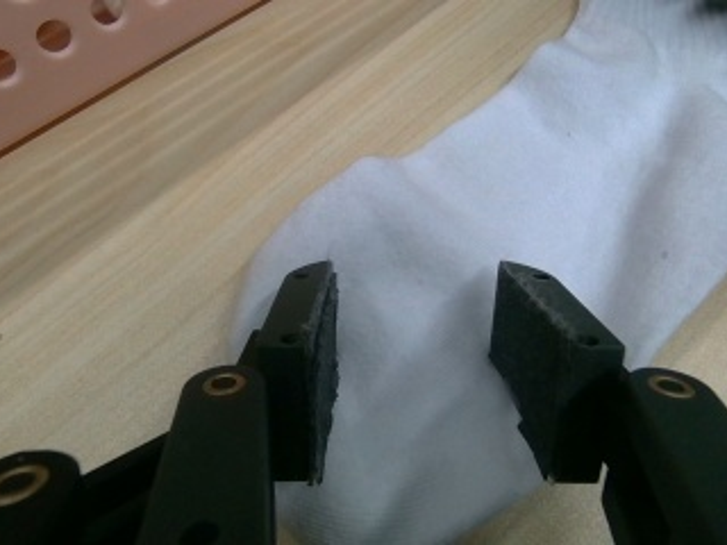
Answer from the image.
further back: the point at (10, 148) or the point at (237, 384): the point at (10, 148)
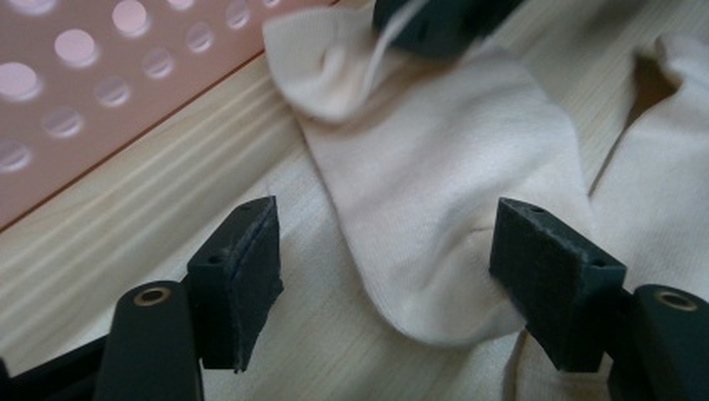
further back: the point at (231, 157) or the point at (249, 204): the point at (231, 157)
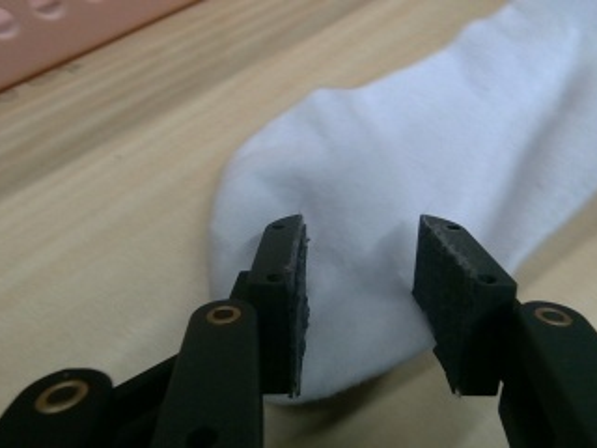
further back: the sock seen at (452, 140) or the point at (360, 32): the point at (360, 32)
